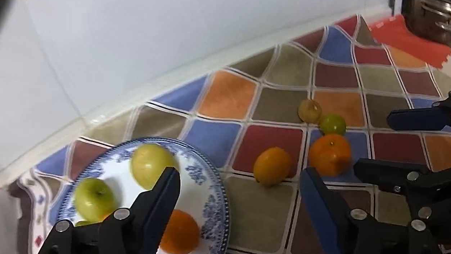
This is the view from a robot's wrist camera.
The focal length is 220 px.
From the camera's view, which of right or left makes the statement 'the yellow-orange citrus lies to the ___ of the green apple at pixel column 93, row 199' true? Right
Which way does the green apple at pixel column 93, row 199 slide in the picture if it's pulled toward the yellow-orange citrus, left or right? Right
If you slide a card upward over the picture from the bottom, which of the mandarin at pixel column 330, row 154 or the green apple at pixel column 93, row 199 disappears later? The mandarin
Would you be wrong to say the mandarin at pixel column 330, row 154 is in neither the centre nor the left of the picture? No
